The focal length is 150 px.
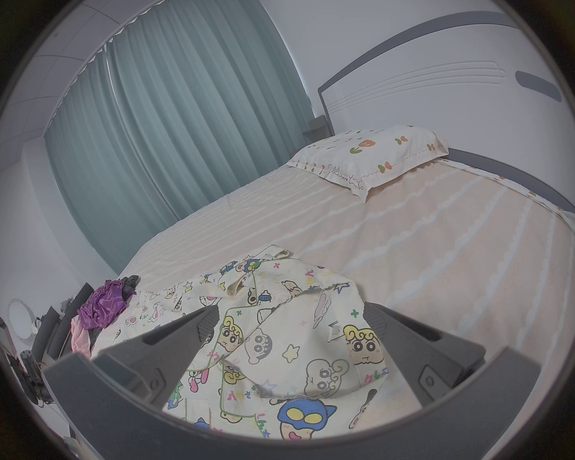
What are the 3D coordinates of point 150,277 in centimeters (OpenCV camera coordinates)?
(-55.5, 19.1, 48.5)

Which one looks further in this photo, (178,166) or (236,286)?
(178,166)

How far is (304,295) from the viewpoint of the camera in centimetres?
20.7

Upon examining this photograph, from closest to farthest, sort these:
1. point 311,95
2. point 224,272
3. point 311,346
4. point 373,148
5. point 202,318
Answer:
point 202,318 < point 311,346 < point 224,272 < point 373,148 < point 311,95

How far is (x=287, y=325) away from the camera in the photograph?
0.590 feet

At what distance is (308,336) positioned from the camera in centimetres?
15.7

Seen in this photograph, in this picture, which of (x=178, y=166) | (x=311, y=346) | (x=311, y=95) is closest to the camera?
(x=311, y=346)

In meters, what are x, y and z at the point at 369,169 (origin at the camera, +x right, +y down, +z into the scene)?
(0.200, -0.149, 0.334)

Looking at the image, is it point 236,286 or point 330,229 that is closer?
point 236,286

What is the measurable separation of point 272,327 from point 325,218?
0.244 m

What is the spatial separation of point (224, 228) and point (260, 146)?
1.060 meters

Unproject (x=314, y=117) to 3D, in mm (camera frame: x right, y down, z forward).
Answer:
(258, -1056, 1237)

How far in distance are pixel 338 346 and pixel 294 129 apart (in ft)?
5.323

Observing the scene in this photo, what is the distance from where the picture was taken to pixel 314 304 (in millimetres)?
191

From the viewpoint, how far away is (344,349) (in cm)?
12.3

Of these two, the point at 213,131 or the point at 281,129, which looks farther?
the point at 281,129

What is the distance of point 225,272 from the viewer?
10.77 inches

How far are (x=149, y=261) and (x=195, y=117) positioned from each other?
47.60 inches

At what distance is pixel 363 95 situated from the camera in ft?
1.844

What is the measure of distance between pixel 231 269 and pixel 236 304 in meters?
0.077

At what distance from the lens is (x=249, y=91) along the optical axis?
1048mm

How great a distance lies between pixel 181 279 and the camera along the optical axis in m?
0.376

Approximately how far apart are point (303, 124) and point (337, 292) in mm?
1594
